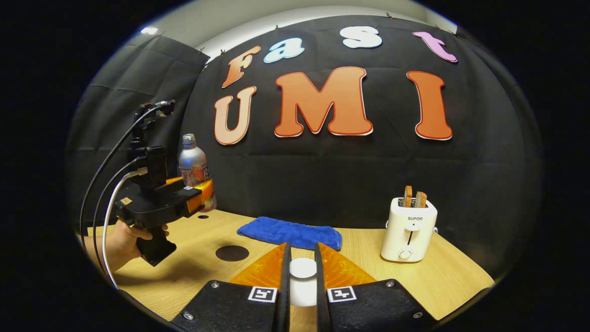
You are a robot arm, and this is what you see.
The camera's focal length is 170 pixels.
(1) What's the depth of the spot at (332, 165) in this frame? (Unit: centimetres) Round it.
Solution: approx. 55 cm
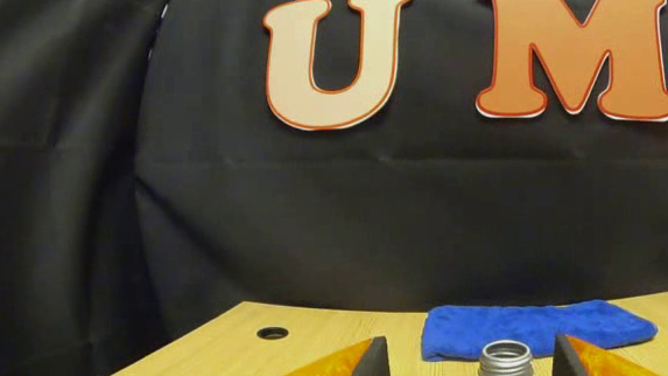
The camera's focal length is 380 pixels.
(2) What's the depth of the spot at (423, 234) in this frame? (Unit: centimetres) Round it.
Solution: approx. 59 cm
